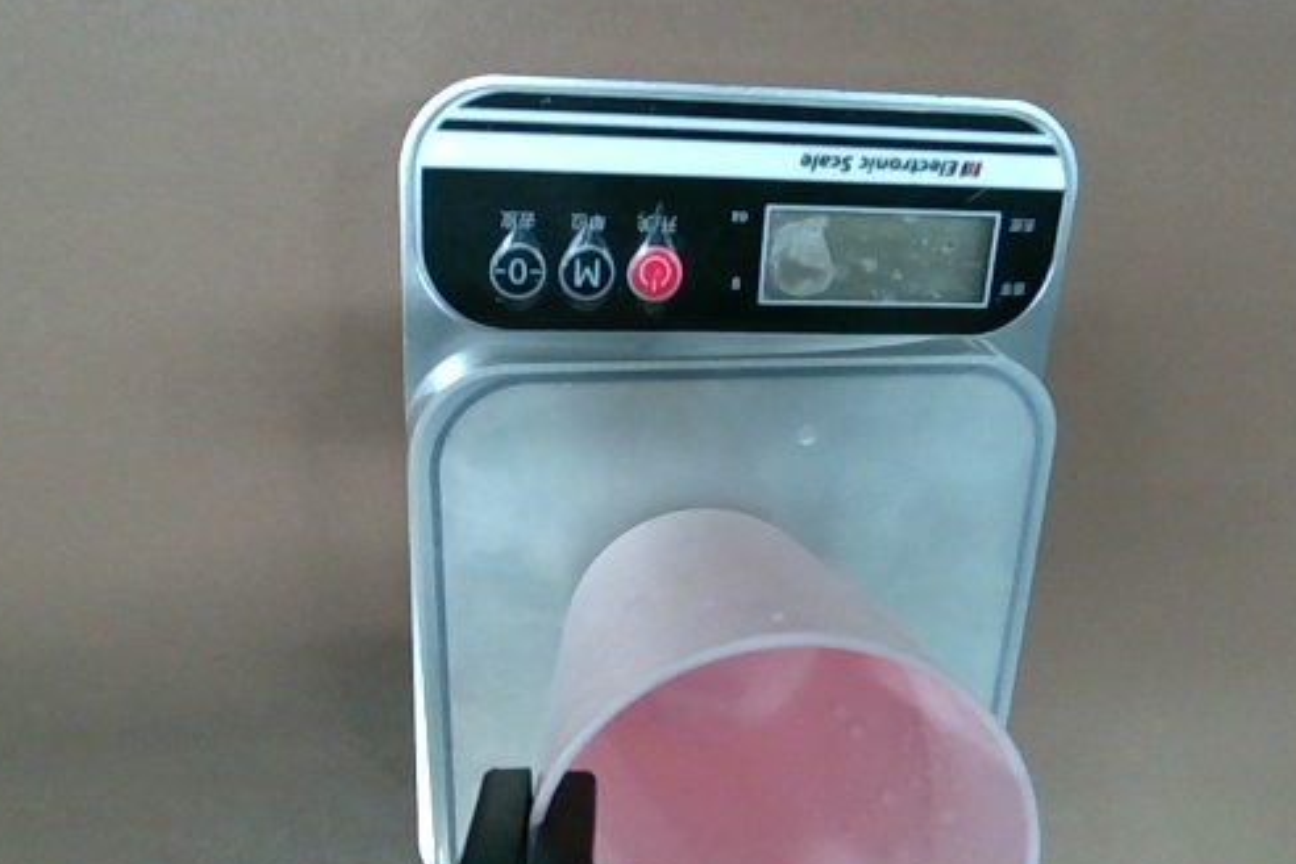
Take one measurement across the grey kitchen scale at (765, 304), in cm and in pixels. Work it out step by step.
Actual span ≈ 14.1 cm
Edge pixels: (410, 472), (1050, 457)
Apparent span = √((1050 − 410)² + (472 − 457)²) = 640 px
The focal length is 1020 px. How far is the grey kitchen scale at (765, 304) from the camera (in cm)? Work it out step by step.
Distance = focal length × actual span / apparent span = 1020 × 14.1 / 640 = 22.5 cm
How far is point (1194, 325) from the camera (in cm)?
26.1
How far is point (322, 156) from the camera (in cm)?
21.8
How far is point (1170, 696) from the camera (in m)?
0.303
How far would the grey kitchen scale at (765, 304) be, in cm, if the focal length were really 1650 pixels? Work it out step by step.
Distance = focal length × actual span / apparent span = 1650 × 14.1 / 640 = 36.4 cm
